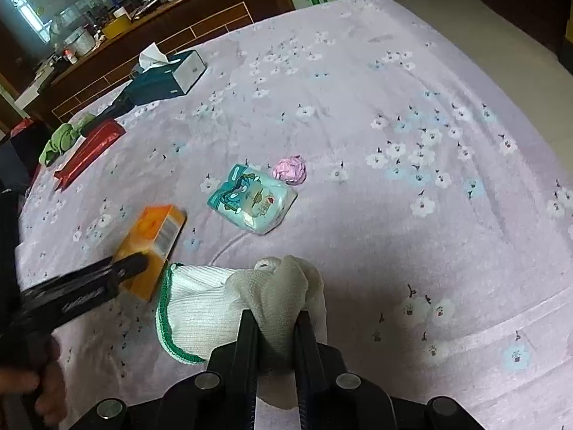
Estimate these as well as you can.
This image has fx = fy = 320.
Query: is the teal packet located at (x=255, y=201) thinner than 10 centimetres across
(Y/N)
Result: Y
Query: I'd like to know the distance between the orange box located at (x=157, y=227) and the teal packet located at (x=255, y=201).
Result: Best guess: 10.8 centimetres.
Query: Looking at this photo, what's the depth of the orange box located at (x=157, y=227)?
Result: About 30.1 centimetres.
